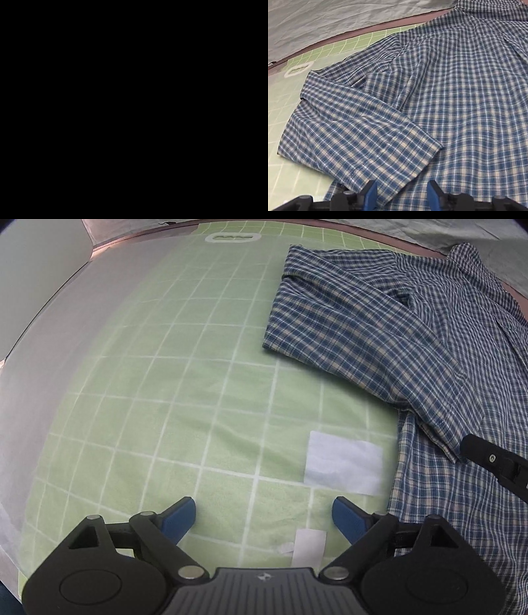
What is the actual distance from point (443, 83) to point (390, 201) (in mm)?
170

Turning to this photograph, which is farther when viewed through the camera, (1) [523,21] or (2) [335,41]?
(2) [335,41]

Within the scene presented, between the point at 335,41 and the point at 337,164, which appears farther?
the point at 335,41

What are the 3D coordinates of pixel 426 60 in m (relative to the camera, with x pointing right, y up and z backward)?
(0.041, 0.068, -0.297)

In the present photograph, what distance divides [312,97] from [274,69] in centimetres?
41.5

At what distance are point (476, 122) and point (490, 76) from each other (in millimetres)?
91

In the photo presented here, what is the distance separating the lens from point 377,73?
278 mm

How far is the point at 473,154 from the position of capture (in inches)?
6.81

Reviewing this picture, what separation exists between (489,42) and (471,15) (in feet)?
0.49

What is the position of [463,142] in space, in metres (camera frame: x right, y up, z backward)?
(0.063, -0.034, -0.187)

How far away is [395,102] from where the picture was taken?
9.83 inches

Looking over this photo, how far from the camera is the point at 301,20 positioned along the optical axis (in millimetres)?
532

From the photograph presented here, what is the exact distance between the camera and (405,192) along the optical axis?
6.58 inches

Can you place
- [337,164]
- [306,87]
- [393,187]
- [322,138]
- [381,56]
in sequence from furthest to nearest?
[381,56] → [306,87] → [322,138] → [337,164] → [393,187]

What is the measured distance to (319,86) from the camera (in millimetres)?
308

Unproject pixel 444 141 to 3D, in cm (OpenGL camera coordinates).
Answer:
(4.7, -3.6, -20.1)

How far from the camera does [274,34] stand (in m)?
0.55

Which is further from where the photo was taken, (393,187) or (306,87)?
(306,87)

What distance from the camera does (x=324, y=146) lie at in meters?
0.20

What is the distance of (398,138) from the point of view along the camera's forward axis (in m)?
0.20

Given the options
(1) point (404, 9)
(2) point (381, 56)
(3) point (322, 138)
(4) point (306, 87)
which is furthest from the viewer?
(1) point (404, 9)

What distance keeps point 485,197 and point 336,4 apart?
57.0cm

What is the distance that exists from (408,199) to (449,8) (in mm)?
484
